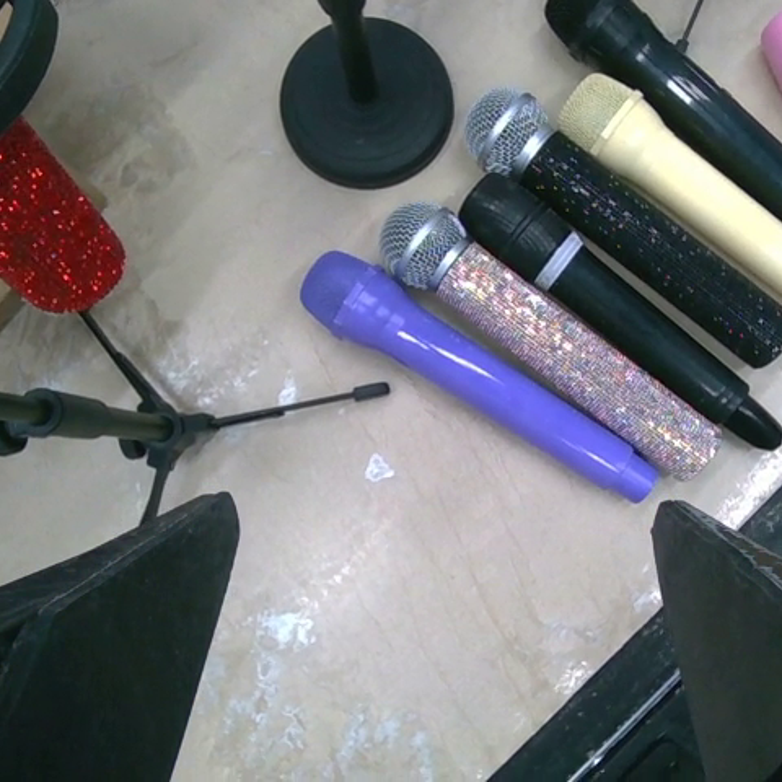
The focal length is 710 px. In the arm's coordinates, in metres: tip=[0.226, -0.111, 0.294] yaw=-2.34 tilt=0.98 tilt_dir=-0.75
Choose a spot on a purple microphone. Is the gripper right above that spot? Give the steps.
Purple microphone: at (479, 378)
Going straight down, the gripper lands at: (469, 498)
Gap right in the image ≈ 0.005 m
Gap up in the image ≈ 0.069 m
Image right, in the arm's axes = (cos(yaw), sin(yaw)) = (cos(-2.34), sin(-2.34)) = (-0.696, -0.718)
Image up, in the arm's axes = (-sin(yaw), cos(yaw)) = (0.718, -0.696)
Move = gap right * image right + gap up * image up = 0.005 * (-0.696, -0.718) + 0.069 * (0.718, -0.696) = (0.046, -0.052) m
Goal = tip + move = (0.226, -0.111) + (0.046, -0.052) = (0.272, -0.163) m
Distance to move = sqrt(0.046^2 + (-0.052)^2) = 0.069 m
Lined up (within 0.02 m)? 0.069 >= 0.02, so no
